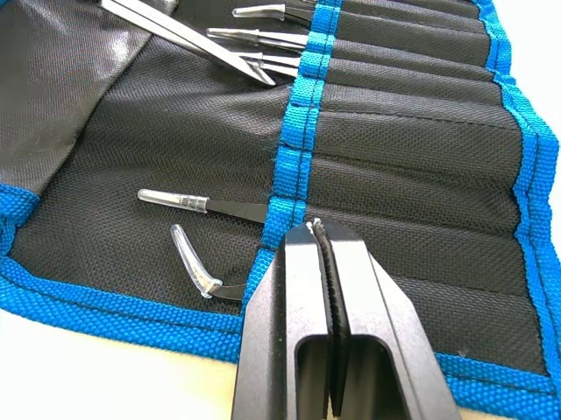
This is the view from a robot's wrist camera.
Prompt: Tell me how much more distant point (x=529, y=206) is than point (x=239, y=382). I need it in centimetres. Leave out the unit.
Response: 6.1

Prompt: Tell me how much more distant point (x=88, y=142) is than point (x=482, y=258). I need it in centimetres. Leave out the unit.
Response: 2.1

Prompt: Checking: how far is point (x=372, y=128) from my camera right now (centimetres)? Leave out the unit.
Response: 12.2

